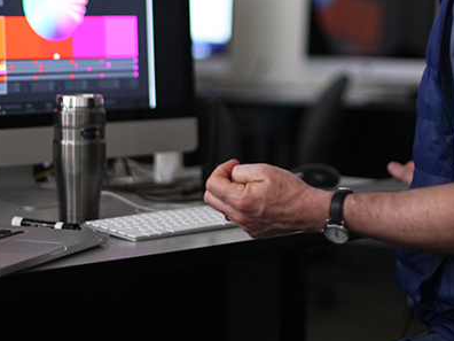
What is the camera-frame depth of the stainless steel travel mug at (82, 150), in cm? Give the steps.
Opposite edges: (79, 94), (79, 223)
Physical size across the view ~ 19.8 cm
Size in the image = 223 - 94 = 129 px
Focal length ~ 890 px
Depth = focal length * physical size / size in the image = 890 * 19.8 / 129 = 136.6 cm
